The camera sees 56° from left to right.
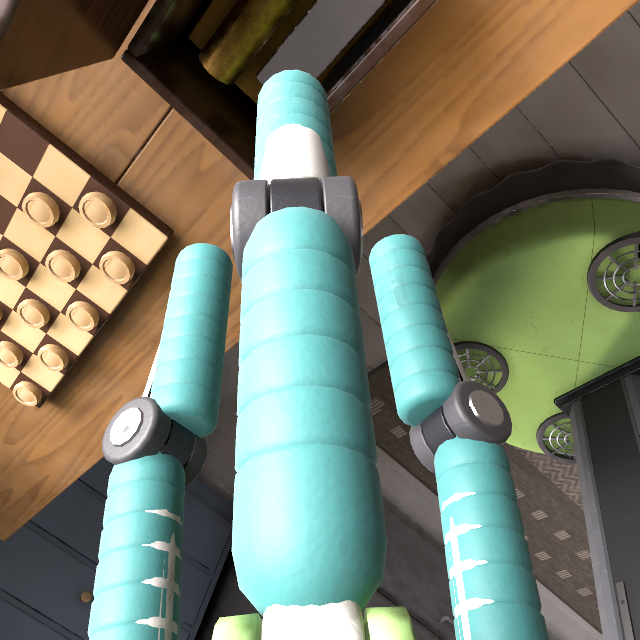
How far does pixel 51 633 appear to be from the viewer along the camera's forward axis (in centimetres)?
137.1

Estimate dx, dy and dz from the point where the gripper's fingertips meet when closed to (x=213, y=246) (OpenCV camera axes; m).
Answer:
(-0.021, -0.001, 0.012)

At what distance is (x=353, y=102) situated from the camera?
0.405m

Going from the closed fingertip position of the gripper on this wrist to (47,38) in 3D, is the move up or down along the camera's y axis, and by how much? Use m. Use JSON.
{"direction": "up", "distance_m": 0.111}

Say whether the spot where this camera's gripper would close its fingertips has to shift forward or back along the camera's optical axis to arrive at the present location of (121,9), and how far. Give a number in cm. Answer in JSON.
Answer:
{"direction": "forward", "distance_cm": 17.5}

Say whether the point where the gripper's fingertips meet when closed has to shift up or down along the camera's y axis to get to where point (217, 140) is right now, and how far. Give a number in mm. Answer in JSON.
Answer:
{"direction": "up", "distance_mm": 93}

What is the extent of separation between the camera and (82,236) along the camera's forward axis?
505 mm

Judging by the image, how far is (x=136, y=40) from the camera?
1.125 feet

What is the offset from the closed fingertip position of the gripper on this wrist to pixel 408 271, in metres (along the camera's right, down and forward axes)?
(0.024, 0.005, 0.004)

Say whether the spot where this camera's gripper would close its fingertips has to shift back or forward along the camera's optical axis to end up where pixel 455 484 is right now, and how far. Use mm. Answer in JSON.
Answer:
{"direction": "back", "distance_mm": 25}

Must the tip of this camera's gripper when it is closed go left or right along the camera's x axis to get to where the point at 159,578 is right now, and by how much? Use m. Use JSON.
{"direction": "left", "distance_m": 0.021}

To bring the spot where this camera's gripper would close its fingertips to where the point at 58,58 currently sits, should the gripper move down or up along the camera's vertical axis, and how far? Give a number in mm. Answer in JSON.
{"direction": "up", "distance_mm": 112}

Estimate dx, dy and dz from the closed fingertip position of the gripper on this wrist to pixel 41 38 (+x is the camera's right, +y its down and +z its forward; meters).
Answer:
(-0.119, -0.109, 0.135)

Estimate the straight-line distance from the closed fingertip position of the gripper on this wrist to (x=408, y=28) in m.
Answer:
0.227

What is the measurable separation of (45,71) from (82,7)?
39mm

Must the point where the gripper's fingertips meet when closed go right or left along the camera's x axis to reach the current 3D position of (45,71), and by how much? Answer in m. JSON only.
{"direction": "left", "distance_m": 0.130}

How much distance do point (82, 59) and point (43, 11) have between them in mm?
66

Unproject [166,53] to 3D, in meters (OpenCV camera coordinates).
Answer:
(-0.096, -0.167, 0.376)

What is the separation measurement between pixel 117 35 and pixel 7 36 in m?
0.094

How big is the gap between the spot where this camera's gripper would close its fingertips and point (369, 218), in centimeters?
32.8
